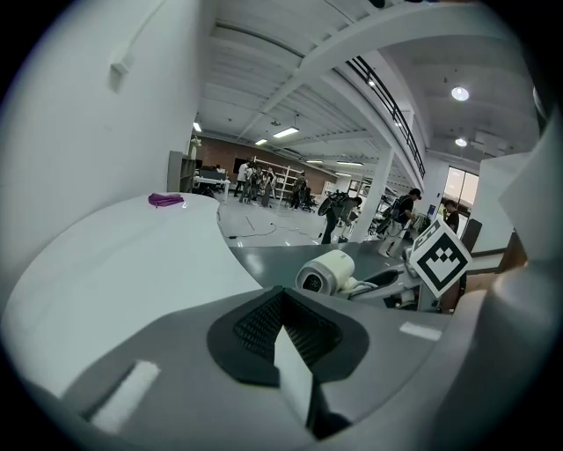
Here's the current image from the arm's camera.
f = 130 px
How far off is the surface at (174, 283) from whoever took this picture? I need it in m. Tell me briefly.
About 0.20 metres.
What's the distance to the surface at (223, 114) from the camera position? I need it in m. Answer in a sentence.
I'd estimate 3.09 metres.
Which of the surface at (316, 334) and the surface at (303, 100) is at the greater distance from the camera? Tell me briefly.
The surface at (303, 100), I'd say.
